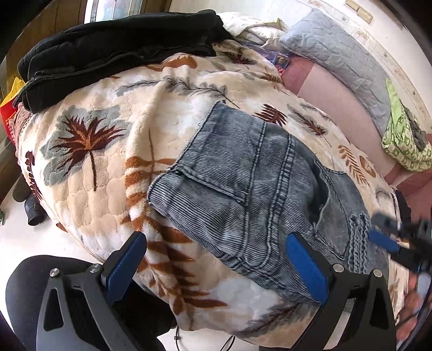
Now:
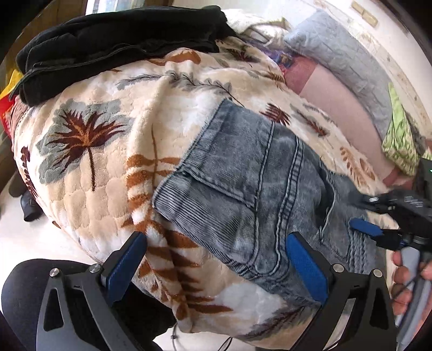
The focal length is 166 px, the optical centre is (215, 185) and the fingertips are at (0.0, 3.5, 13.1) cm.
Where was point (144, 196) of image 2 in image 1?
[141, 194]
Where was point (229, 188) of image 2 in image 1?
[220, 185]
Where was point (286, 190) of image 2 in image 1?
[277, 186]
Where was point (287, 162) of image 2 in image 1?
[278, 159]
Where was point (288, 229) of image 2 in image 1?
[280, 224]
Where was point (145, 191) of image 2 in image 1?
[142, 189]
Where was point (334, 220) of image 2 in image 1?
[330, 216]
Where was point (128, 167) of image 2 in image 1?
[126, 167]
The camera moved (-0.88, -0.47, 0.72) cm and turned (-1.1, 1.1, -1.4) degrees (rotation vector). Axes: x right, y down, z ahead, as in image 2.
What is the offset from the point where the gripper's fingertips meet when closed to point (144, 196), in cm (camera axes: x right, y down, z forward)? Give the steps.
In image 1: (141, 194)
Lens distortion: small
Without the rotation = (141, 194) rotated by (1.1, -1.1, 1.4) degrees = (137, 189)
Parallax in x = 137 - 144 = -7 px, too small to triangulate
Depth by eye ≈ 11.3 cm
Right of the camera ≈ -5.1 cm
Down from the camera ≈ 0.8 cm
From the fingertips = (right, down, depth) - fingertips = (-5.1, 0.8, 11.3) - (0.0, 3.5, 13.1) = (-5.1, -2.7, -1.8) cm
If I closed now, would that point be between the fingertips? no
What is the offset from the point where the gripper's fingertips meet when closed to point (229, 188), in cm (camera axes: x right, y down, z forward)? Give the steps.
In image 1: (220, 185)
Lens distortion: small
Without the rotation = (220, 185) rotated by (1.1, -1.1, 1.4) degrees = (217, 182)
Parallax in x = 217 - 229 = -12 px
Pixels from centre = 217 - 215 = 2 px
Depth = (focal length × move right - pixels from centre × move ahead) / parallax = (166 × (-0.88) - 2 × 0.72) / (-12) = (-146.08 - 1.44) / (-12) = -147.52 / (-12) = 12.3 cm
Right of the camera = (x - centre x) × depth / focal length = (229 - 215) × 12.3 / 166 = 1.0 cm
Down from the camera = (y - centre y) × depth / focal length = (188 - 185) × 12.3 / 166 = 0.2 cm
From the fingertips = (right, down, depth) - fingertips = (1.0, 0.2, 12.3) - (0.0, 3.5, 13.1) = (1.0, -3.3, -0.8) cm
If I closed now, would that point be between the fingertips? no
